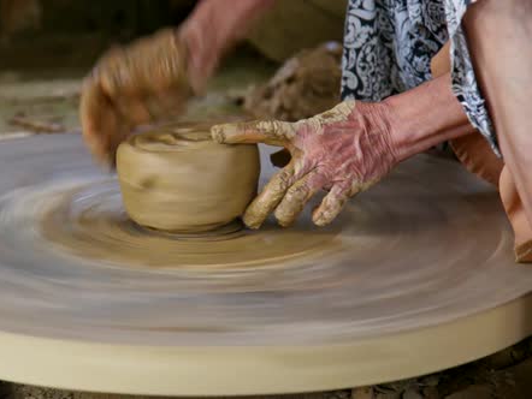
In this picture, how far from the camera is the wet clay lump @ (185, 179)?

1.48m.

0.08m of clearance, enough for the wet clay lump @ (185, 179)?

No.

